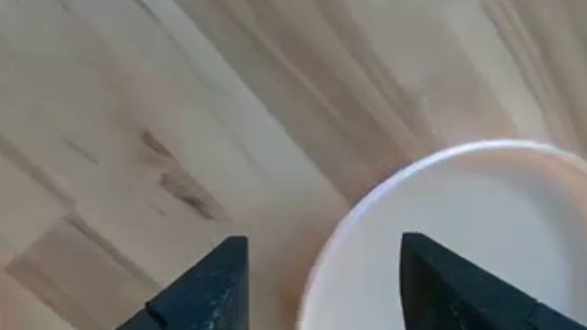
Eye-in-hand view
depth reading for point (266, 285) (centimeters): 26.9
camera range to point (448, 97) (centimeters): 26.5
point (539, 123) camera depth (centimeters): 28.1
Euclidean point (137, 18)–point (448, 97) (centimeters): 14.4
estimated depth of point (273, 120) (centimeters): 24.9
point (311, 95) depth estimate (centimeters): 25.0
